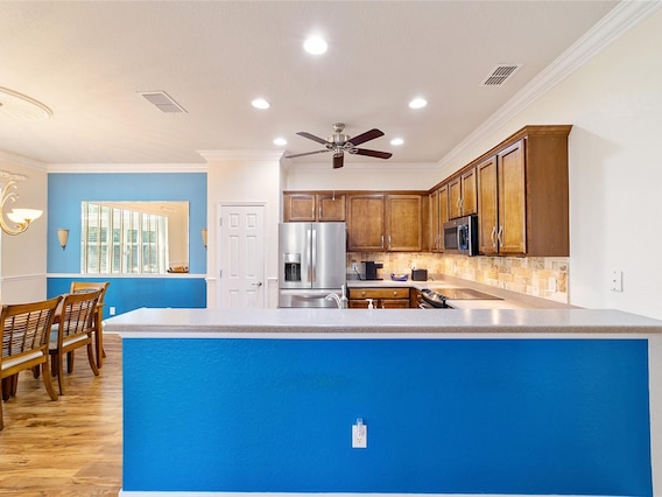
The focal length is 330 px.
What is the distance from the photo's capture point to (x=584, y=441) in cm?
157

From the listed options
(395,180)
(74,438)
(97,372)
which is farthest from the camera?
(395,180)

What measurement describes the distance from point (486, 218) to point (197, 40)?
2535mm

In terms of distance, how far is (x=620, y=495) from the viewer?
5.16ft

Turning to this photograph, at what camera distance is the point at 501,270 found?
3.28 m

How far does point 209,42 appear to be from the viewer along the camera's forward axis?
7.01 ft

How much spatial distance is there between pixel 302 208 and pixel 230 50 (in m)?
2.75

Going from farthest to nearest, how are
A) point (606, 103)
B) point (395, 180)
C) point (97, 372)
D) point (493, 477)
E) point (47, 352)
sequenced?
point (395, 180) → point (97, 372) → point (47, 352) → point (606, 103) → point (493, 477)

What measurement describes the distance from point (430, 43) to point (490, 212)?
1381 mm

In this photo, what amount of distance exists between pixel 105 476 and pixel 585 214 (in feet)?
11.1

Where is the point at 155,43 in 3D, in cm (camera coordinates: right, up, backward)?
(-114, 134, -217)

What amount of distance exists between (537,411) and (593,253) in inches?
42.7

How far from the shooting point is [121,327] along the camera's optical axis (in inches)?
61.8

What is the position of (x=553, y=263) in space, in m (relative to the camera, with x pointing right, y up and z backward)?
(1.69, -0.11, -2.44)

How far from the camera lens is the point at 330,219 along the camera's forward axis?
15.9 feet

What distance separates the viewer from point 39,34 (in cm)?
210

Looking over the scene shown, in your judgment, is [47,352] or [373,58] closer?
[373,58]

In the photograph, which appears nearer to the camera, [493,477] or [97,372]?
[493,477]

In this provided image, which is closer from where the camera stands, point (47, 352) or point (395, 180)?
point (47, 352)

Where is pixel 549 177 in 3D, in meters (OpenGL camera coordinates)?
(1.50, 0.48, -2.20)

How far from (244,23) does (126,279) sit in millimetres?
4668

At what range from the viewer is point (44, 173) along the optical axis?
531 centimetres

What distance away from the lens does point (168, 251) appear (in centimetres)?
539
